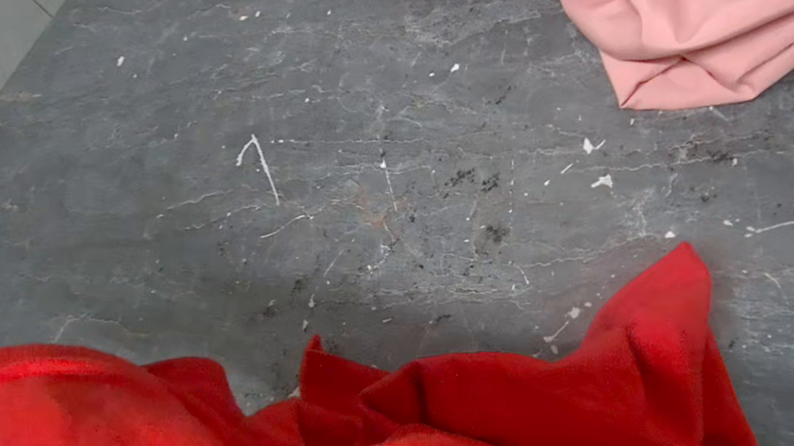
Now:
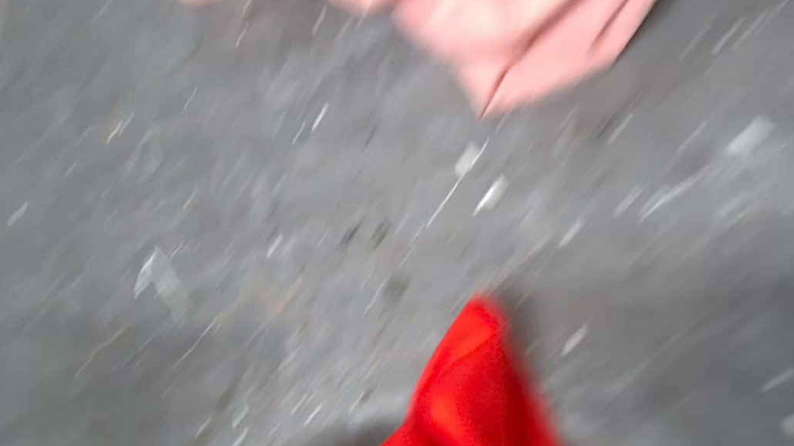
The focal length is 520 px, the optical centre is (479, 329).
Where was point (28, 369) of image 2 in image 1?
[98, 203]
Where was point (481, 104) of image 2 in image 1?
[618, 100]
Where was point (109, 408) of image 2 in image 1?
[176, 260]
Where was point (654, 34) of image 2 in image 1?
[788, 91]
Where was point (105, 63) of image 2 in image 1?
out of view
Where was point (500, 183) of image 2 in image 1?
[615, 173]
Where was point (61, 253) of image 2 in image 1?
[160, 108]
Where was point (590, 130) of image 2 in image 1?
[711, 153]
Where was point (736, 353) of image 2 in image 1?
out of view
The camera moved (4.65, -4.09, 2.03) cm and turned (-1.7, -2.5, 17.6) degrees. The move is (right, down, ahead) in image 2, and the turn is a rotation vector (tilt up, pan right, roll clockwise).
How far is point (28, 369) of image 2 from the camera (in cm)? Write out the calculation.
Match in image 1: (98, 203)
Lens distortion: small
With the camera's turn undone = (98, 203) rotated by (1.7, 2.5, -17.6) degrees = (108, 306)
Parallax in x = 108 - 28 = 80 px
Pixels from centre = 108 - 479 = -371 px
Depth = (focal length * move right - pixels from centre * move ahead) / parallax = (520 * 4.65 - (-371) * 2.03) / 80 = (2418 - (-753.13)) / 80 = 3171.13 / 80 = 39.6 cm
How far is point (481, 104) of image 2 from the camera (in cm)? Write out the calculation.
Match in image 1: (618, 100)
Lens distortion: small, but non-square pixels can throw off triangulation
Estimated depth ≈ 26.4 cm
